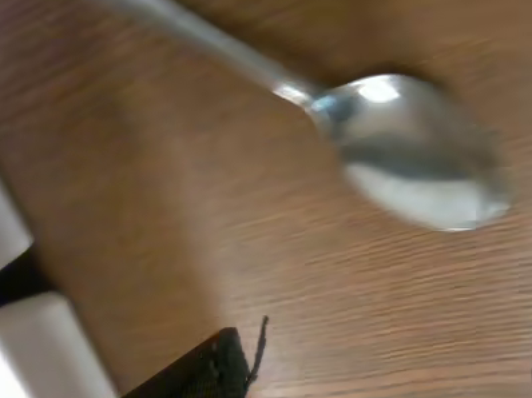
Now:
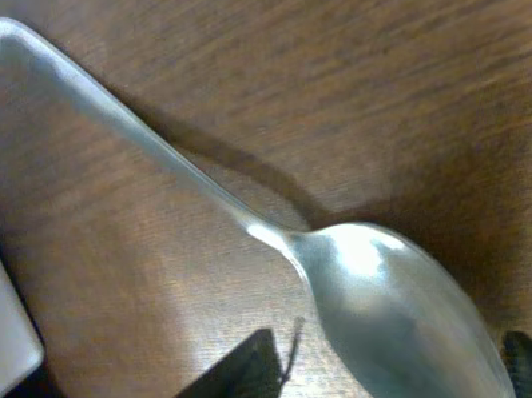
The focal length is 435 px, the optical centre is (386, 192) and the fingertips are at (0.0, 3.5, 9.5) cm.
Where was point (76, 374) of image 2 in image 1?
[71, 261]
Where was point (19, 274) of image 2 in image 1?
[8, 164]
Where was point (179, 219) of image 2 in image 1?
[183, 88]
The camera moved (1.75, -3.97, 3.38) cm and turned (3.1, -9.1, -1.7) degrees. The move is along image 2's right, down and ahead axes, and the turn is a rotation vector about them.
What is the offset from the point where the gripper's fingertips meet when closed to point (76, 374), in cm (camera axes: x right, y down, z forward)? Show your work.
Same point in image 1: (71, 261)
Lens distortion: small
Corrected for the turn = (71, 261) rotated by (-3.1, 9.1, 1.7) degrees = (162, 270)
Disparity in y = 270 - 374 = -104 px
Pixels from centre = 270 - 192 = 78 px
Depth = (focal length · move down - pixels from centre · move ahead) / disparity = (435 · (-3.97) - 78 · 3.38) / (-104) = (-1726.95 - 263.64) / (-104) = -1990.59 / (-104) = 19.1 cm
Right of the camera ≈ -13.8 cm
Down from the camera ≈ 8.1 cm
From the fingertips = (right, down, depth) - fingertips = (-13.8, 8.1, 19.1) - (0.0, 3.5, 9.5) = (-13.8, 4.6, 9.6) cm
Between the fingers? no
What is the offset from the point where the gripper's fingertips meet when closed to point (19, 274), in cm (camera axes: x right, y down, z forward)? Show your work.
Same point in image 1: (8, 164)
Lens distortion: small
Corrected for the turn = (8, 164) rotated by (-3.1, 9.1, 1.7) degrees = (117, 180)
Disparity in x = 117 - 19 = 98 px
Pixels from centre = 117 - 386 = -269 px
Depth = (focal length · move right - pixels from centre · move ahead) / disparity = (435 · 1.75 - (-269) · 3.38) / 98 = (761.25 - (-909.22)) / 98 = 1670.47 / 98 = 17.0 cm
Right of the camera ≈ -14.5 cm
Down from the camera ≈ 3.3 cm
From the fingertips = (right, down, depth) - fingertips = (-14.5, 3.3, 17.0) - (0.0, 3.5, 9.5) = (-14.5, -0.2, 7.5) cm
Between the fingers? no
